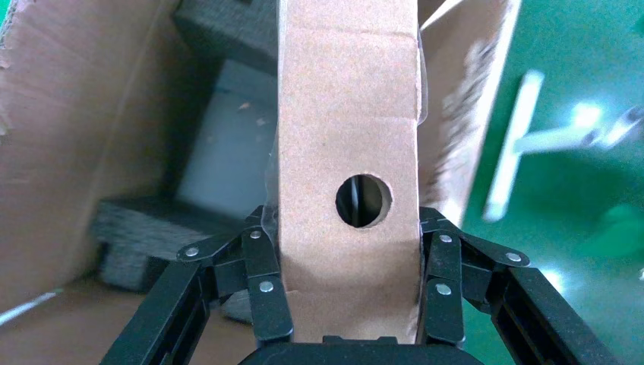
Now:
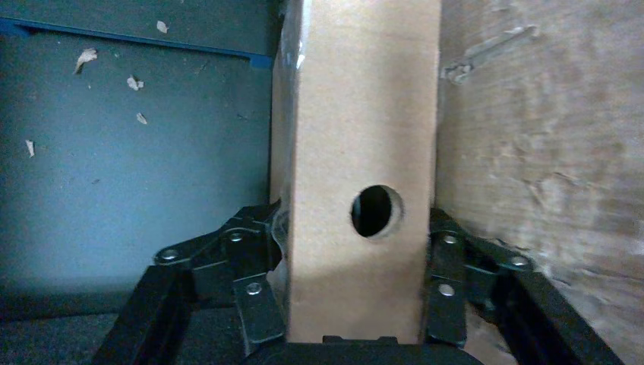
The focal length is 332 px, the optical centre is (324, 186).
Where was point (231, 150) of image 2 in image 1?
hidden
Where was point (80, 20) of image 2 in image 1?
[258, 86]
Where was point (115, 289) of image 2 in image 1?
[231, 205]
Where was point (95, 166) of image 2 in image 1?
[242, 148]
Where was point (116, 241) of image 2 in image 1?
[239, 184]
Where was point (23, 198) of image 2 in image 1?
[211, 153]
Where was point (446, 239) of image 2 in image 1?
on the gripper
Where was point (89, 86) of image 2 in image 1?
[252, 113]
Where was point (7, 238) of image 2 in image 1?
[200, 168]
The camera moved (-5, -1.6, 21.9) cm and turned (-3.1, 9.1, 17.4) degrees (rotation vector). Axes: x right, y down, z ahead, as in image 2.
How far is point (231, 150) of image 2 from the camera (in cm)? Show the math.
In image 1: hidden, so can't triangulate
Depth ≈ 22.9 cm
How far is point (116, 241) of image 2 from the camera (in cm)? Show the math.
In image 1: (239, 184)
Lens distortion: small
Without the rotation = (239, 184) rotated by (3.1, -9.1, -17.4) degrees = (182, 201)
Disparity in x = 182 - 116 = 66 px
Pixels from centre = 182 - 324 = -142 px
Depth = (focal length * move right - pixels from centre * move ahead) / disparity = (332 * (-5) - (-142) * 21.9) / 66 = (-1660 - (-3109.8)) / 66 = 1449.8 / 66 = 22.0 cm
